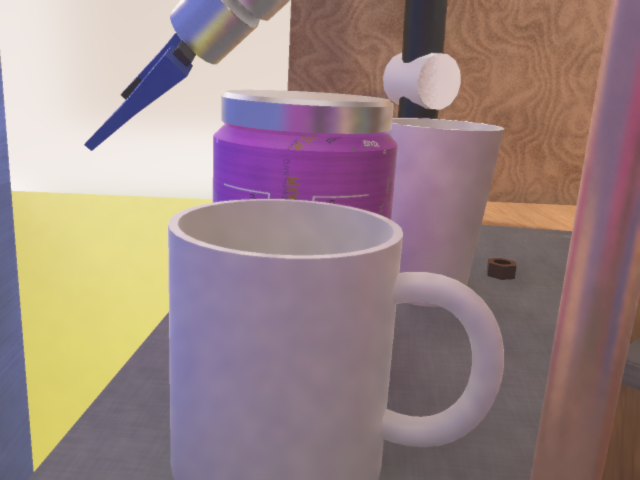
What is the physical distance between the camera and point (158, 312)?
8.571 feet

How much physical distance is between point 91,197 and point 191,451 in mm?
4705

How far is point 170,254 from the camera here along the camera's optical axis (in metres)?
0.197

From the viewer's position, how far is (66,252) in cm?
331.8

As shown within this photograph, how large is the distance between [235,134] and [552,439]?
0.559 feet

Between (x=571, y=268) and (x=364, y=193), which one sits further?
(x=364, y=193)

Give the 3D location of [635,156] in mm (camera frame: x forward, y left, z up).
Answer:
(173, -87, 23)

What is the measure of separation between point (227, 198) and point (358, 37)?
46.2 centimetres

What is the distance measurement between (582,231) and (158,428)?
172 millimetres

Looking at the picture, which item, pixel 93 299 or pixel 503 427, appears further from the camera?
pixel 93 299

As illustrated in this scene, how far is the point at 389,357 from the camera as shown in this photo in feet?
0.691

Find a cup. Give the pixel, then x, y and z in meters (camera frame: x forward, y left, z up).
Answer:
[442,192], at (0.363, -0.071, 0.027)

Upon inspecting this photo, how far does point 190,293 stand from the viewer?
18.8cm

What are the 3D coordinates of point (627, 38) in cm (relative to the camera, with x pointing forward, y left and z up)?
(16.8, -8.3, 5.4)

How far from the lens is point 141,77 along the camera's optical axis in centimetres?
53.3

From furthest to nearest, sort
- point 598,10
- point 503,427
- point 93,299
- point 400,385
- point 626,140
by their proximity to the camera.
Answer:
point 93,299 > point 598,10 > point 400,385 > point 503,427 > point 626,140

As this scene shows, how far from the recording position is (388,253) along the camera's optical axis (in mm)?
191

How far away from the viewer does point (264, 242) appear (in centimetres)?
24.8
